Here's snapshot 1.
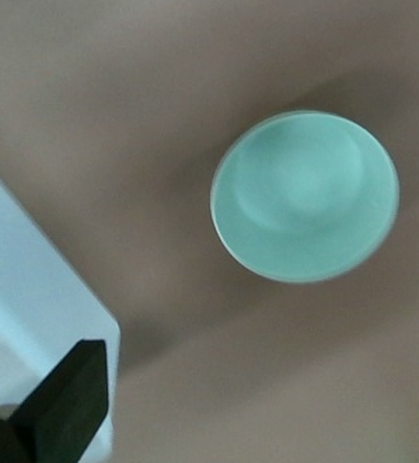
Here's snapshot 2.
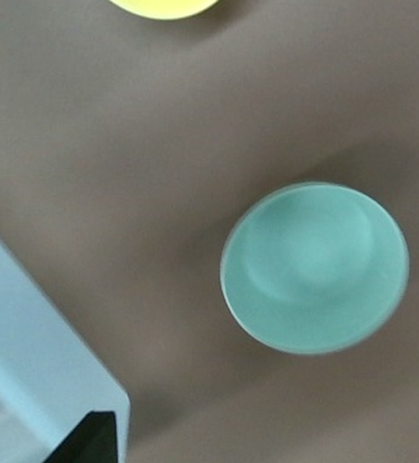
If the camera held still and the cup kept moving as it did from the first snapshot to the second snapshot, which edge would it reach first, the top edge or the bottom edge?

the bottom edge

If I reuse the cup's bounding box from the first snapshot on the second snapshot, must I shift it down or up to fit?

down

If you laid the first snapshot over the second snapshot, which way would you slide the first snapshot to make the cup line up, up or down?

down

